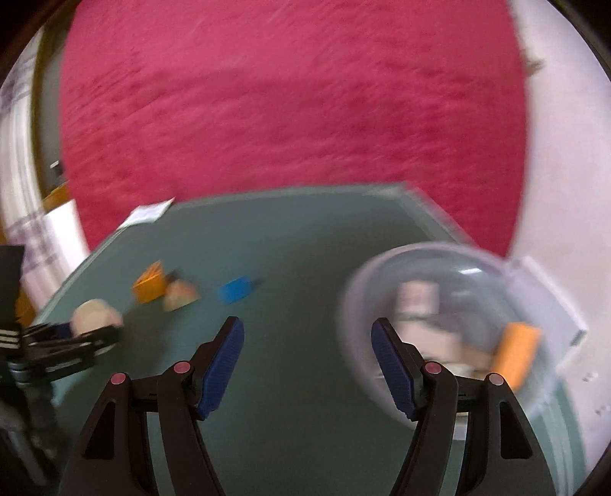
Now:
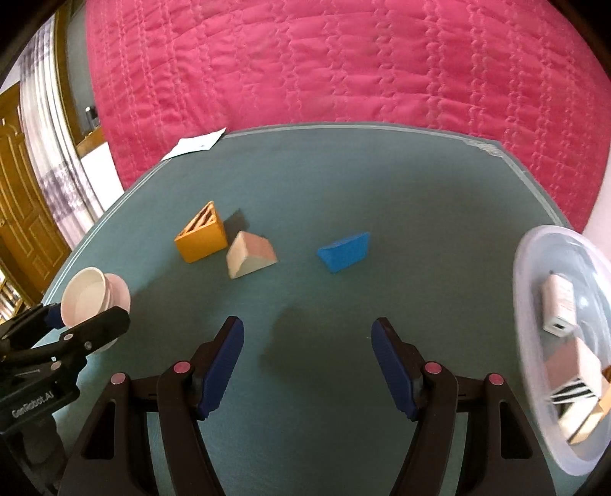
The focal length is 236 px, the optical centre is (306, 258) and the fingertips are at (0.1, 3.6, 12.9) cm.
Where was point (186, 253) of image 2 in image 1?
[141, 296]
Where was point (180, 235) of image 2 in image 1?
[136, 284]
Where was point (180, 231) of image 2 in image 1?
[136, 281]
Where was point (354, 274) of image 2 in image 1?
[243, 303]
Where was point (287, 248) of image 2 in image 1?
[205, 288]
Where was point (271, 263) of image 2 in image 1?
[195, 299]
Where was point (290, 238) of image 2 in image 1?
[208, 282]
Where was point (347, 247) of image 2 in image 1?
[234, 285]
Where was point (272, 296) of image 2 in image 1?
[199, 322]
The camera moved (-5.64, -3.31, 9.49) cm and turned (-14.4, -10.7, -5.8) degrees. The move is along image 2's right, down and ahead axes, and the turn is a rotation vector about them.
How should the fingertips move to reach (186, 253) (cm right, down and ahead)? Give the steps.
Match in image 1: (141, 296)
Lens distortion: too large to triangulate
Estimated depth ≈ 18.8 cm
Right of the camera ≈ -10.5 cm
Down from the camera ≈ -0.4 cm
Offset = (right, down, depth) − fingertips = (-10.5, -0.4, 18.8) − (0.1, 3.6, 12.9) = (-10.6, -4.0, 5.9) cm
Between the fingers? no
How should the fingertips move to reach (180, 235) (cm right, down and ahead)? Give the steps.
Match in image 1: (136, 284)
Lens distortion: too large to triangulate
Estimated depth ≈ 17.9 cm
Right of the camera ≈ -10.7 cm
Down from the camera ≈ -1.9 cm
Offset = (right, down, depth) − fingertips = (-10.7, -1.9, 17.9) − (0.1, 3.6, 12.9) = (-10.8, -5.5, 5.0) cm
Between the fingers? no
